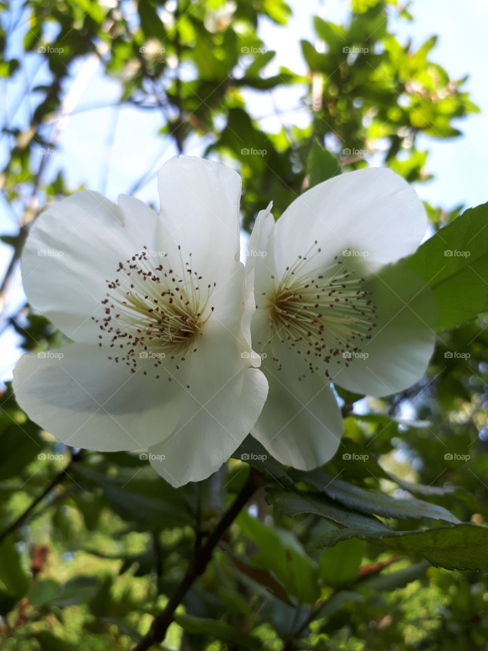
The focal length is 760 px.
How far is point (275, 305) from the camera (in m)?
0.162
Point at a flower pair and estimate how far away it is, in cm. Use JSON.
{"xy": [222, 316], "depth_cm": 14.3}
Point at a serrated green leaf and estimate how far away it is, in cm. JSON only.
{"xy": [372, 499], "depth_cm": 14.0}
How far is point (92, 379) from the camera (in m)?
0.153
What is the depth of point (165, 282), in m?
0.161
